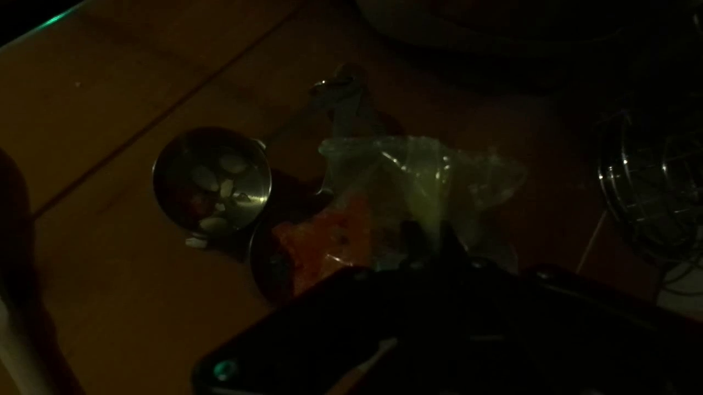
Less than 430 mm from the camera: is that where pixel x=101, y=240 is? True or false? True.
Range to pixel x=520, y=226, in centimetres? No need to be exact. 33 cm.
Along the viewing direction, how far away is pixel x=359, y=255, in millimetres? 174 mm.
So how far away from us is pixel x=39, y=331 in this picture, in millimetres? 199 mm.
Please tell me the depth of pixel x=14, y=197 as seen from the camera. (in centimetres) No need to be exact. 21 cm.
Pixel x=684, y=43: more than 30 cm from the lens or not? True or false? True.
